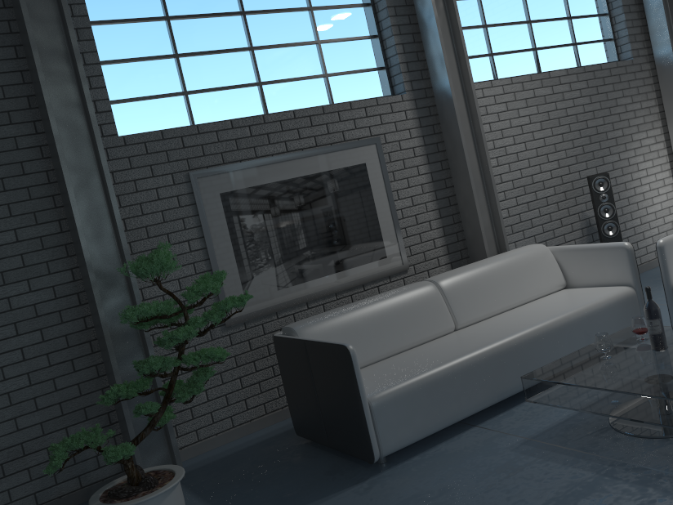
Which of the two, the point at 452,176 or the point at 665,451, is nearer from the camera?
the point at 665,451

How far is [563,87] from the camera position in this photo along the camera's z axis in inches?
250

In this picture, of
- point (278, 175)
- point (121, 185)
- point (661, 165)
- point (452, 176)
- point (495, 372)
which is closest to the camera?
point (495, 372)

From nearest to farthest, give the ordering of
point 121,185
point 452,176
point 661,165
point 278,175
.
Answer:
point 121,185 < point 278,175 < point 452,176 < point 661,165

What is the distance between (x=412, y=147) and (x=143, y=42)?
2071mm

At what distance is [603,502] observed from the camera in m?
2.80

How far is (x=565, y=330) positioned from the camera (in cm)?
427

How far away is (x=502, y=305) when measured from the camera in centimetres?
477

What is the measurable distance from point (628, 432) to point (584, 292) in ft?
5.08

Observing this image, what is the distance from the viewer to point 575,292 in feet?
15.9

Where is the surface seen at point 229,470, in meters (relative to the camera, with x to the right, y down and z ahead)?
(-0.60, 1.23, 4.15)

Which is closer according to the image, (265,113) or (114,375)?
(114,375)

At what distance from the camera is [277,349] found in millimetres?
4234

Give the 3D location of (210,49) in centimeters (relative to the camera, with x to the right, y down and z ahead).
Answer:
(-85, -138, 491)

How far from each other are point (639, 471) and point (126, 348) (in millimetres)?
2727

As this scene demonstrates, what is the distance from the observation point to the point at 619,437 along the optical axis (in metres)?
3.33

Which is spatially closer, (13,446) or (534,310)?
(13,446)

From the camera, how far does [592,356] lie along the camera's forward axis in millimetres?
3626

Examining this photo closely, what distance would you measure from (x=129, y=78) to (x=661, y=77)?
5.02m

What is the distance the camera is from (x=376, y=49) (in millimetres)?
5596

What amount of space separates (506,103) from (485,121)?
30cm

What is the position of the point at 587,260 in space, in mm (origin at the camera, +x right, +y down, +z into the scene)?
(1720, 53, 4902)

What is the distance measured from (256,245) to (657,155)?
438cm
